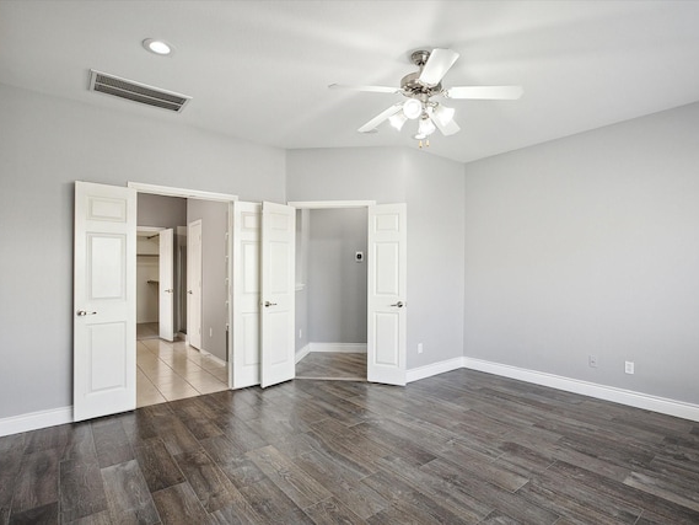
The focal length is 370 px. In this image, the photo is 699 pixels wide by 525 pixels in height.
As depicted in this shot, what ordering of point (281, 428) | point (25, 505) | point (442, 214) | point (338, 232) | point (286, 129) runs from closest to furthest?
1. point (25, 505)
2. point (281, 428)
3. point (286, 129)
4. point (442, 214)
5. point (338, 232)

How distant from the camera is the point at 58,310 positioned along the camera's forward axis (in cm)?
336

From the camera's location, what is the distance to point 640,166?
12.1 ft

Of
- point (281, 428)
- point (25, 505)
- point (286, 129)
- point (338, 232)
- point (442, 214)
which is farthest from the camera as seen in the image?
point (338, 232)

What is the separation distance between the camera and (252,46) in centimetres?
259

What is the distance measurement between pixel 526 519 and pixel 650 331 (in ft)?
8.75

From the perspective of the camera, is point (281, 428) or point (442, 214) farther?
point (442, 214)

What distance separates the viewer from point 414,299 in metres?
4.67

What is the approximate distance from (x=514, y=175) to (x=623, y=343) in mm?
2316

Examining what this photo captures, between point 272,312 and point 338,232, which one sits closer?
point 272,312

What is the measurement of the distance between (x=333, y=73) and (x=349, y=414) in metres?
2.99

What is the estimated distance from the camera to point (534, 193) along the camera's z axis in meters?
4.56

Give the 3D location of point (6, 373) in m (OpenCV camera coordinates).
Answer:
(-2.80, 0.91, 3.14)

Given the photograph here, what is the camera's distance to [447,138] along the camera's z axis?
4.32 meters

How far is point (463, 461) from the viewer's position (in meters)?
2.66

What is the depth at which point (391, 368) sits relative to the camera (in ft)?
14.6

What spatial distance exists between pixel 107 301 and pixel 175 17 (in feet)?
8.20

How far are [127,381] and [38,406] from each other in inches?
25.6

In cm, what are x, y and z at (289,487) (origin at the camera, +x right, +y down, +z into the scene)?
(-38, 142, 237)

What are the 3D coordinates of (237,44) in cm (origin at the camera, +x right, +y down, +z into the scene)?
(-76, -150, 259)

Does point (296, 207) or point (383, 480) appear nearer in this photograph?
point (383, 480)

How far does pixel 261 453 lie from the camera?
281cm

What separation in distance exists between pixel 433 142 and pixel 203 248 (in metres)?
3.98
